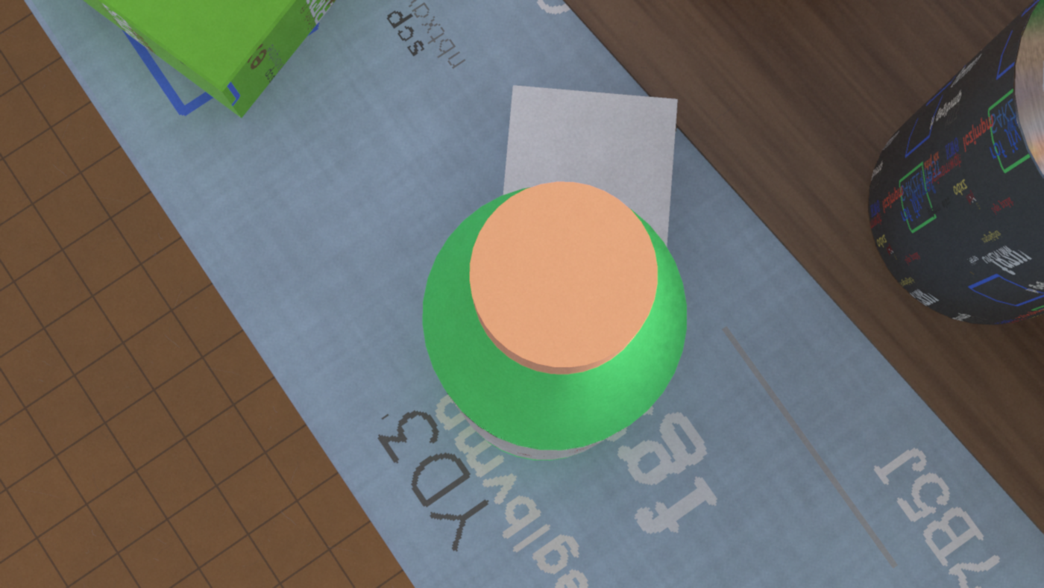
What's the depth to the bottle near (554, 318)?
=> 215 mm
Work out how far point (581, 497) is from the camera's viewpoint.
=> 376 mm
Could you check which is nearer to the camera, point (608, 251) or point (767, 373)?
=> point (608, 251)
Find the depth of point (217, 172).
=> 389 mm
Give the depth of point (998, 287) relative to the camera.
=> 330 mm
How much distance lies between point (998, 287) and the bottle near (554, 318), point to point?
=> 160 mm
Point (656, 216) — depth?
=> 363 mm
